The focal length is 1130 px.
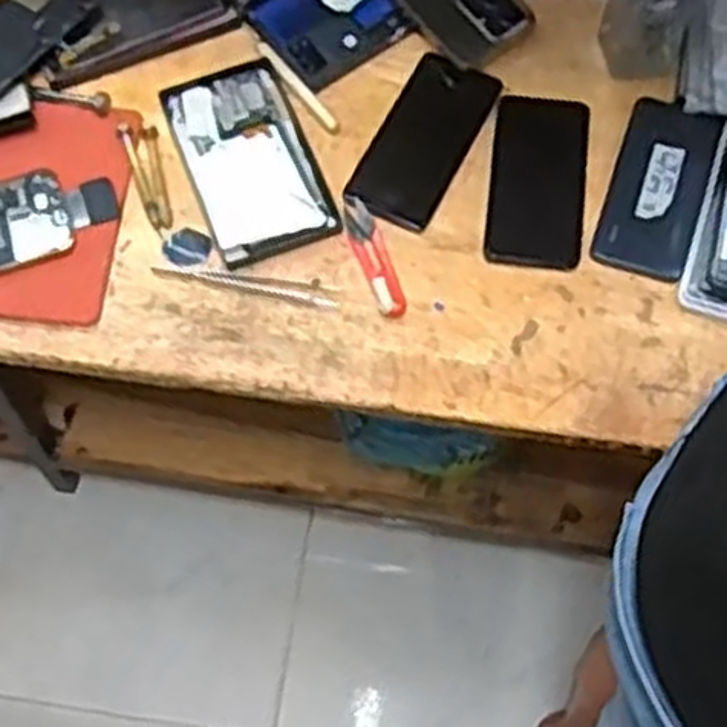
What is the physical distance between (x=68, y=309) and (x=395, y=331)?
24.9 centimetres

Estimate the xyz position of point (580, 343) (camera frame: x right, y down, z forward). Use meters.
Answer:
(0.162, -0.014, 0.848)

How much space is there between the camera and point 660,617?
0.588 m

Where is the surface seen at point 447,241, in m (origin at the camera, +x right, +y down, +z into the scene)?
(0.065, -0.094, 0.882)

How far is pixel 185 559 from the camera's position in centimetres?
146.1

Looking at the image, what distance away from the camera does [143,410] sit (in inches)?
54.41

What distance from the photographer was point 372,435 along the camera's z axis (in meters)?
1.191

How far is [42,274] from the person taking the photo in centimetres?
86.2

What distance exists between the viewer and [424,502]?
1358 mm

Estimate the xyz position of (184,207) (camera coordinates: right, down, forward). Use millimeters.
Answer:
(-140, -121, 889)

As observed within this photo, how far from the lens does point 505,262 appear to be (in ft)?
2.871

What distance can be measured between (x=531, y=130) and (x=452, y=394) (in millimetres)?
235

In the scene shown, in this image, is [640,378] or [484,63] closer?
[640,378]

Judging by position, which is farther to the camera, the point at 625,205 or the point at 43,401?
the point at 43,401

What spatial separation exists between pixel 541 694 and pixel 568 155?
76.4 cm

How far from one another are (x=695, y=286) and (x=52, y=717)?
0.932 metres

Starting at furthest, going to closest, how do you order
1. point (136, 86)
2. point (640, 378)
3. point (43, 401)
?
point (43, 401) → point (136, 86) → point (640, 378)

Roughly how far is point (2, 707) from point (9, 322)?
0.678 metres

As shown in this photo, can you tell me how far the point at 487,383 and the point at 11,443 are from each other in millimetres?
795

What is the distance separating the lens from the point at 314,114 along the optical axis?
3.032ft

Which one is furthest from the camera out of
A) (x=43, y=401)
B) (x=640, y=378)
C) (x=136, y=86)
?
(x=43, y=401)

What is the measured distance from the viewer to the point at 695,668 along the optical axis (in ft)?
1.856

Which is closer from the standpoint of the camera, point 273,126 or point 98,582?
point 273,126
